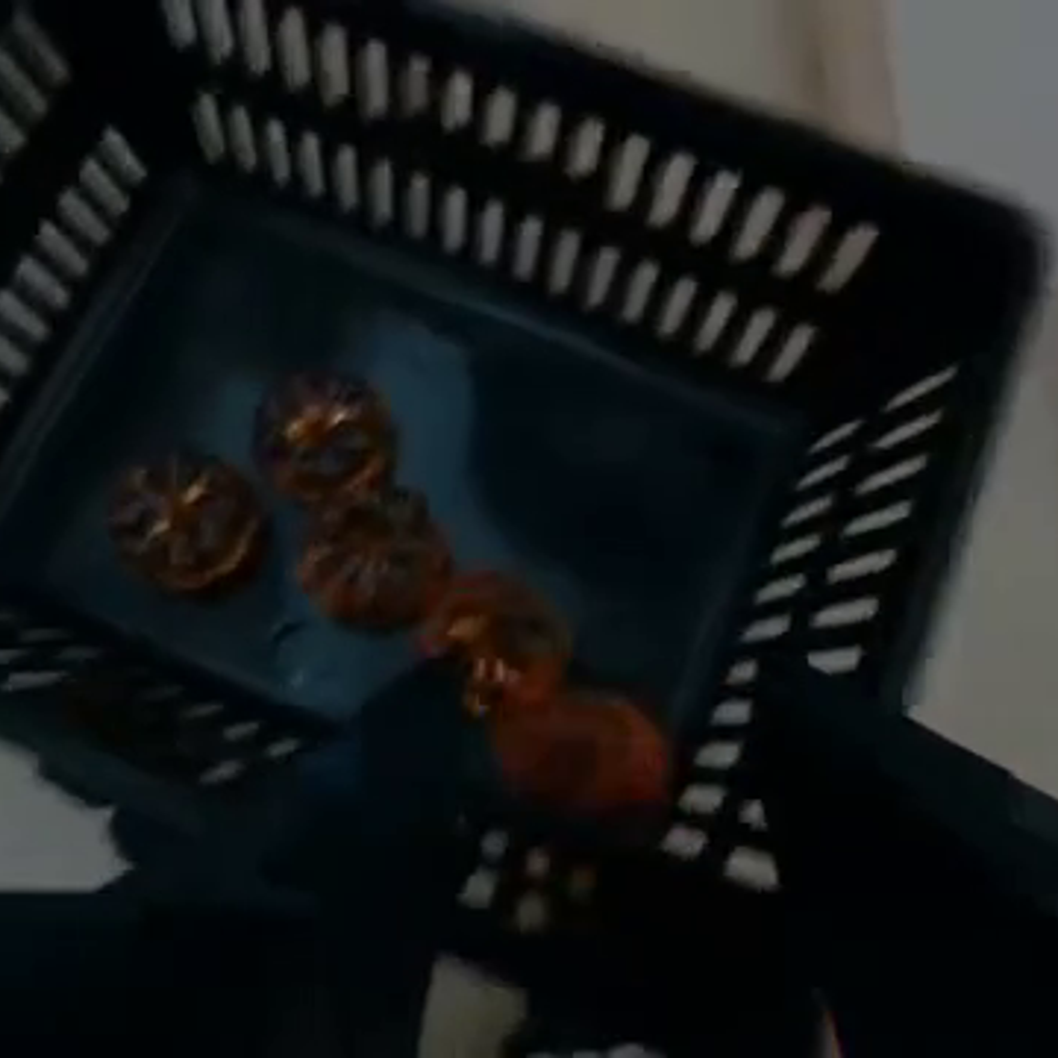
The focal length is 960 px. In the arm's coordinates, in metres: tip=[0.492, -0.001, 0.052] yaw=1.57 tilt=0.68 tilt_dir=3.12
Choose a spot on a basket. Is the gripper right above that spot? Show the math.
Basket: pixel (139, 204)
Where the gripper would land: (579, 734)
Gap right in the picture ≈ -0.078 m
Gap up in the picture ≈ 0.095 m
Picture right, in the arm's axes = (cos(yaw), sin(yaw)) = (cos(1.57), sin(1.57)) = (0.001, 1.000)
Picture up, in the arm's axes = (-sin(yaw), cos(yaw)) = (-1.000, 0.001)
Move = gap right · picture right + gap up · picture up = -0.078 · (0.001, 1.000) + 0.095 · (-1.000, 0.001) = (-0.095, -0.078) m
New position = tip + move = (0.492, -0.001) + (-0.095, -0.078) = (0.397, -0.079) m
Length of the move = √((-0.095)² + (-0.078)²) = 0.123 m
Lined up (within 0.02 m)? 0.123 ≥ 0.02, so no
